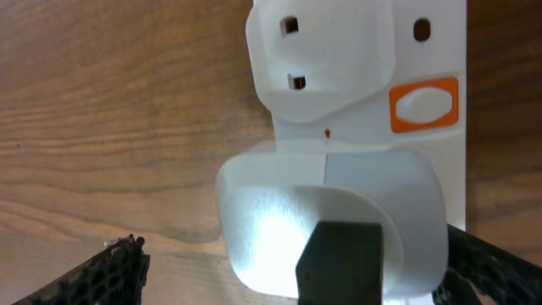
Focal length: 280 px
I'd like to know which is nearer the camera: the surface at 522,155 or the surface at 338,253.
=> The surface at 338,253
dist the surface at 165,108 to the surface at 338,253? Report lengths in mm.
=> About 131mm
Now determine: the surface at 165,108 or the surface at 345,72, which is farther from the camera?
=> The surface at 165,108
